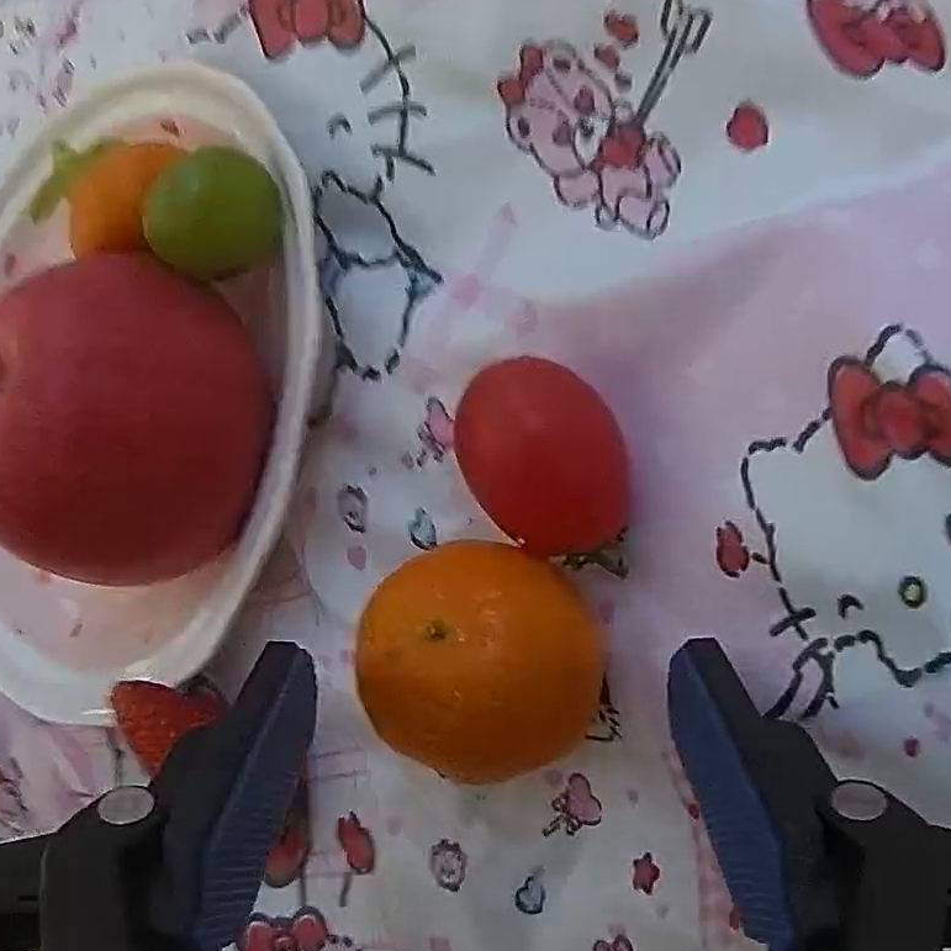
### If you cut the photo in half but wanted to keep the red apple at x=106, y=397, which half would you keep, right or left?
Left

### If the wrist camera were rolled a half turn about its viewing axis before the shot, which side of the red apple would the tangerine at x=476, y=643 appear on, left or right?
Left

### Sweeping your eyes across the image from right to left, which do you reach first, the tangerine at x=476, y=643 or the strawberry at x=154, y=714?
The tangerine

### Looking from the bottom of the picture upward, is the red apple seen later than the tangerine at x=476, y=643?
Yes

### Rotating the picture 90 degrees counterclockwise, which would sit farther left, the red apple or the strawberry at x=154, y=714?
The red apple

